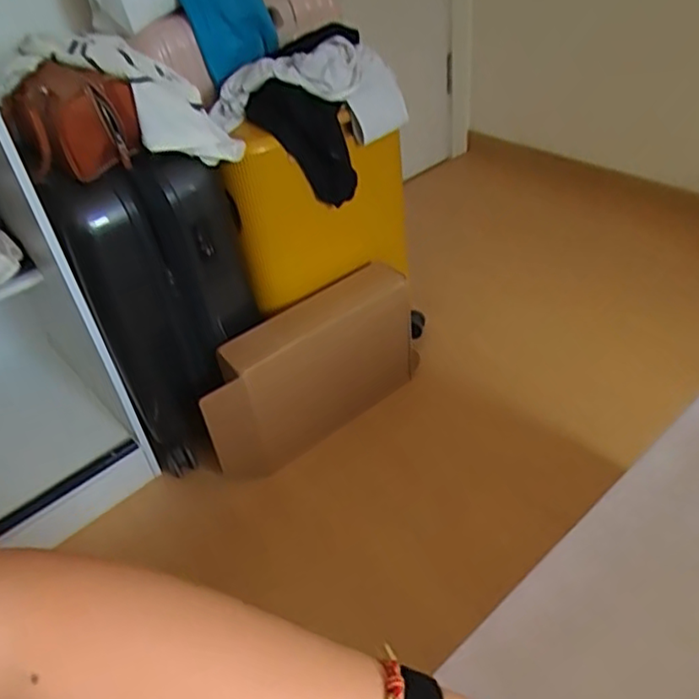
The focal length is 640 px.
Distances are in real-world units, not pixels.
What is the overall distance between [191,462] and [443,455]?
472 mm

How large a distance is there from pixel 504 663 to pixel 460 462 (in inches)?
28.96

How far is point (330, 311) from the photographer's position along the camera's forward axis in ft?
3.534

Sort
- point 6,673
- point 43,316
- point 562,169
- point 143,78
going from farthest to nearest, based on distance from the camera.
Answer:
point 562,169, point 43,316, point 143,78, point 6,673

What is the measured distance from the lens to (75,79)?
2.756 ft

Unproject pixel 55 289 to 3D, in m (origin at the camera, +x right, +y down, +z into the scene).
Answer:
(-0.470, -0.096, 1.022)

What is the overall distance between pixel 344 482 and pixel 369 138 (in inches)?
23.82

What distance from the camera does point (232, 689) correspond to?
0.275 metres

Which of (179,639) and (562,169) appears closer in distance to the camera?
(179,639)

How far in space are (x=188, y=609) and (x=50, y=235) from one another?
35.53 inches

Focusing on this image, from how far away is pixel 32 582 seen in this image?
0.847ft

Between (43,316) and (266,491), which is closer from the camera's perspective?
(43,316)

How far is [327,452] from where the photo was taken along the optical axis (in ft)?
3.920

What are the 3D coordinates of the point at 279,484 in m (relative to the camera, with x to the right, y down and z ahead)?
(-0.128, 0.246, 1.168)

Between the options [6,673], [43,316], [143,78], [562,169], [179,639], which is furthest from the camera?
[562,169]

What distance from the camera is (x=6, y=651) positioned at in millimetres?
239

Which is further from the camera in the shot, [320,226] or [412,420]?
[412,420]

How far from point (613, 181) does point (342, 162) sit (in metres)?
1.022

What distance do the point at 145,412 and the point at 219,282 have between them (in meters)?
0.284

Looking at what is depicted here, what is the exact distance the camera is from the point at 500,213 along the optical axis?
1.831 metres

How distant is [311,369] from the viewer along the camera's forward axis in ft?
3.612

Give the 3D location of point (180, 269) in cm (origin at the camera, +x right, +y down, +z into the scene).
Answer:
(-24.9, -11.7, 94.2)

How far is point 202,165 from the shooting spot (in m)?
0.898
